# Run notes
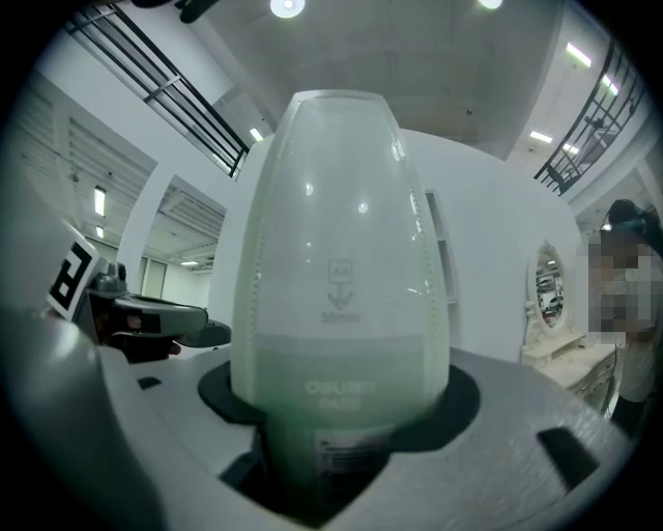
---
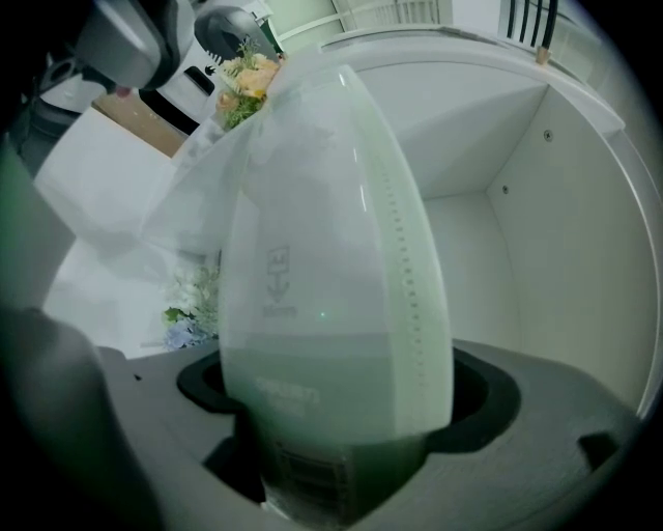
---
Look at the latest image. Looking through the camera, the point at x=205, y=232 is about 12.1in away.
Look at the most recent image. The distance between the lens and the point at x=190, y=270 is 15.5in.
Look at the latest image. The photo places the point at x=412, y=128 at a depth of 5.1in.
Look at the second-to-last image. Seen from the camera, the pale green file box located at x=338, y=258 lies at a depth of 2.7in.
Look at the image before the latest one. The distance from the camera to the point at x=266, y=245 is 2.7in.
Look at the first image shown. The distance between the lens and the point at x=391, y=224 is 2.9in.
